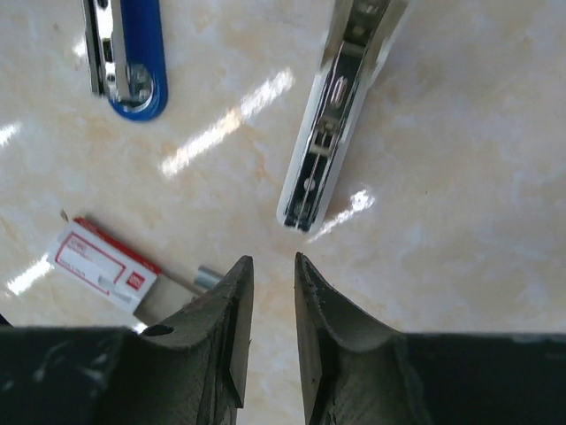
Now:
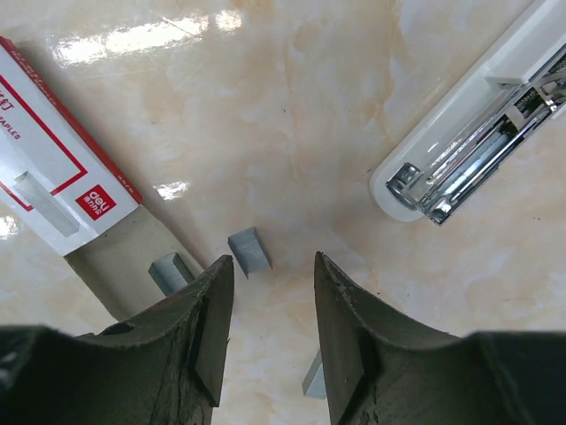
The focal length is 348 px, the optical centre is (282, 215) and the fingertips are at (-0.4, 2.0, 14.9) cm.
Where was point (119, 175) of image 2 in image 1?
[144, 262]
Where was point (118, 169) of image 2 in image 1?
[143, 259]
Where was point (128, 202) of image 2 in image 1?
[151, 275]
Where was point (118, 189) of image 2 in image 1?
[144, 270]
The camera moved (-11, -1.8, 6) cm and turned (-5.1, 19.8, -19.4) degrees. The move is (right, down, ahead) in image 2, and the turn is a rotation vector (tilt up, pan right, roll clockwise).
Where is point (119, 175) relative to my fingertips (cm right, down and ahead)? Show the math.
Match in image 1: (144, 262)
Lens distortion: small
With the camera's turn undone = (144, 262) rotated by (5.1, -19.8, 19.4) degrees = (-27, 155)
Shift in x = -27 - 119 = -146 px
Pixels from centre = -27 - 282 = -309 px
Depth = (focal length * move right - pixels from centre * move ahead) / shift = (348 * (-11) - (-309) * 6) / (-146) = (-3828 - (-1854)) / (-146) = -1974 / (-146) = 13.5 cm
Right of the camera = (x - centre x) * depth / focal length = (119 - 282) * 13.5 / 348 = -6.3 cm
Down from the camera = (y - centre y) * depth / focal length = (175 - 215) * 13.5 / 348 = -1.6 cm
From the fingertips = (right, down, depth) - fingertips = (-6.3, -1.6, 13.5) - (-0.4, 2.0, 14.9) = (-5.9, -3.6, -1.4) cm
If I closed now, would that point be between the fingertips? no
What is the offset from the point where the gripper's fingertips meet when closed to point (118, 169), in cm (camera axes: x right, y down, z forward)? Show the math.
Match in image 1: (143, 259)
Lens distortion: small
With the camera's turn undone = (143, 259) rotated by (5.1, -19.8, 19.4) degrees = (-27, 151)
Shift in x = -27 - 118 = -145 px
Pixels from centre = -27 - 282 = -309 px
Depth = (focal length * move right - pixels from centre * move ahead) / shift = (348 * (-11) - (-309) * 6) / (-145) = (-3828 - (-1854)) / (-145) = -1974 / (-145) = 13.6 cm
Right of the camera = (x - centre x) * depth / focal length = (118 - 282) * 13.6 / 348 = -6.4 cm
Down from the camera = (y - centre y) * depth / focal length = (169 - 215) * 13.6 / 348 = -1.8 cm
From the fingertips = (right, down, depth) - fingertips = (-6.4, -1.8, 13.6) - (-0.4, 2.0, 14.9) = (-6.0, -3.8, -1.3) cm
If I closed now, would that point be between the fingertips? no
